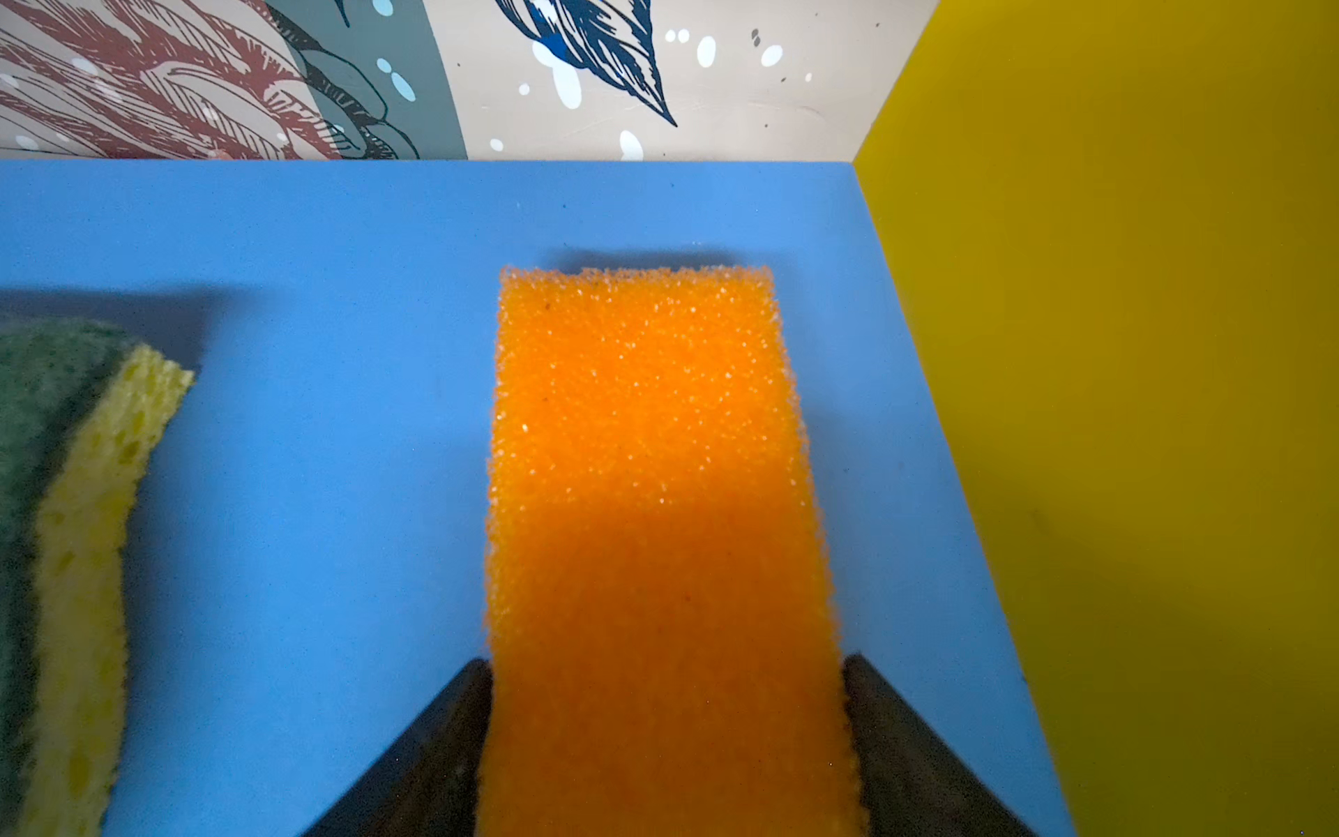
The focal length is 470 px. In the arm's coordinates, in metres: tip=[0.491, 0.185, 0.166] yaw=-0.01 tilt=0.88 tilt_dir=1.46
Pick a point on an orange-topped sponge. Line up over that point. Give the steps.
Orange-topped sponge: at (667, 722)
Spot straight below the gripper: (663, 680)
Gap right in the image ≈ 0.000 m
Gap up in the image ≈ -0.005 m
Image right, in the arm's axes = (cos(yaw), sin(yaw)) = (cos(-0.01), sin(-0.01)) = (1.000, -0.010)
Image up, in the arm's axes = (-sin(yaw), cos(yaw)) = (0.010, 1.000)
Move = gap right * image right + gap up * image up = 0.000 * (1.000, -0.010) + (-0.005) * (0.010, 1.000) = (0.000, -0.005) m
Goal = tip + move = (0.491, 0.185) + (0.000, -0.005) = (0.491, 0.180) m
Length of the move = sqrt(0.000^2 + (-0.005)^2) = 0.005 m
Lined up to begin with (within 0.02 m)? 0.005 < 0.02, so yes
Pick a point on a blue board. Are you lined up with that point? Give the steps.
Blue board: at (309, 277)
Spot straight below the gripper: (663, 680)
Gap right in the image ≈ -0.096 m
Gap up in the image ≈ 0.092 m
Image right, in the arm's axes = (cos(yaw), sin(yaw)) = (cos(-0.01), sin(-0.01)) = (1.000, -0.010)
Image up, in the arm's axes = (-sin(yaw), cos(yaw)) = (0.010, 1.000)
Move = gap right * image right + gap up * image up = -0.096 * (1.000, -0.010) + 0.092 * (0.010, 1.000) = (-0.095, 0.093) m
Goal = tip + move = (0.491, 0.185) + (-0.095, 0.093) = (0.396, 0.278) m
Length of the move = sqrt((-0.095)^2 + 0.093^2) = 0.133 m
Lined up (within 0.02 m)? 0.133 >= 0.02, so no
